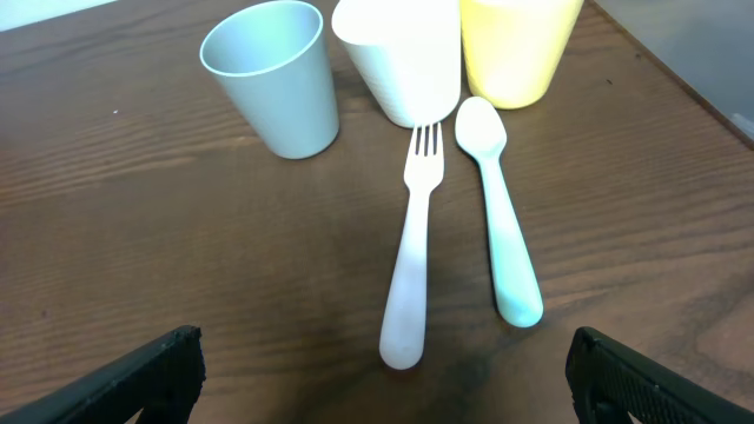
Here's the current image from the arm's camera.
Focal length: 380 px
Q: Sighting down the gripper, is the fork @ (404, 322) within 3 cm of that line?
A: no
Q: Is it a move to the right to line the TCP up with the yellow cup?
A: yes
Q: Along the line the hand is pointing, how far ahead of the fingertips does the yellow cup lie? Answer in a sentence.
A: In the gripper's forward direction, the gap from the tips to the yellow cup measures 17.0 cm.
Q: Please estimate how far the fork lies ahead of the gripper tips along its pointing axis. Answer in a sentence.
A: Moving straight along its axis, the tool tip reaches the level of the fork after 7.8 cm.
